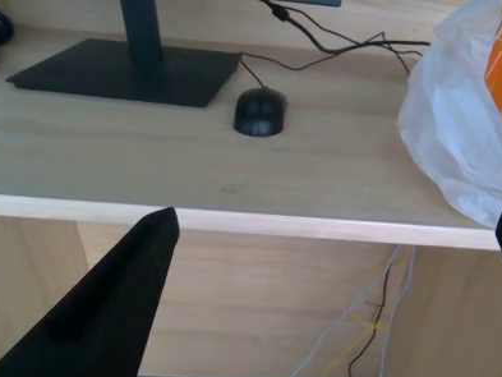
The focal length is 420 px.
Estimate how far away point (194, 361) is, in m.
1.20
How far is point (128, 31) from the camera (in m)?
0.51
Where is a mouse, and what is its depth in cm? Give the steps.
Position in the image: (263, 102)
Endpoints: (235, 112), (285, 112)
Size in the image = 285 - 235 = 50 px
Real size ~ 5.0 cm
Distance from the camera = focal length * real size / size in the image = 420 * 5.0 / 50 = 42.0 cm
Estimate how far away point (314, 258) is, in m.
0.94
